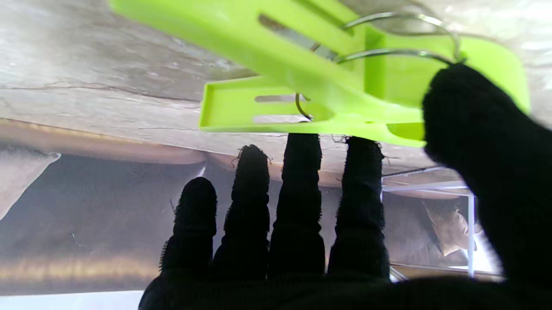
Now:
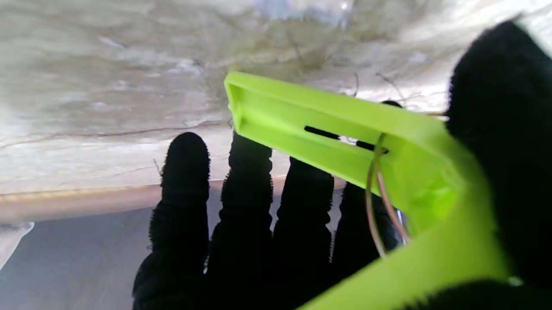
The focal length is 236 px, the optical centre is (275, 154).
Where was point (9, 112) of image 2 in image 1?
[89, 65]
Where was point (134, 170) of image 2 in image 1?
[156, 128]
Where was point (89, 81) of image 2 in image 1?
[153, 59]
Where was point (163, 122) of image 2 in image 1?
[193, 95]
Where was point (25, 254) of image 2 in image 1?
[49, 179]
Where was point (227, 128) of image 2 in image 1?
hidden
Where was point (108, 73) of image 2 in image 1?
[169, 57]
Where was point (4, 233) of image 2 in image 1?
[36, 157]
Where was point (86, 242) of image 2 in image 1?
[101, 181]
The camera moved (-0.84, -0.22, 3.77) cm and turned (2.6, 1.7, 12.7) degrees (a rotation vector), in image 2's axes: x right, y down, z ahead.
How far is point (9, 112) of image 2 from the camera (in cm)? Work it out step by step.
Same point in image 1: (89, 65)
Lens distortion: too large to triangulate
Depth: about 10.0 cm
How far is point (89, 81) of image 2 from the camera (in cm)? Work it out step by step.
Same point in image 1: (153, 59)
Lens distortion: small
Without the rotation = (153, 59) rotated by (-2.6, -1.7, -12.7) degrees = (129, 99)
Disparity in x = 129 - 89 = 40 px
Pixels from centre = 129 - 275 = -146 px
Depth = (focal length * move right - pixels from centre * move ahead) / disparity = (236 * (-0.84) - (-146) * 3.77) / 40 = (-198.24 - (-550.42)) / 40 = 352.18 / 40 = 8.8 cm
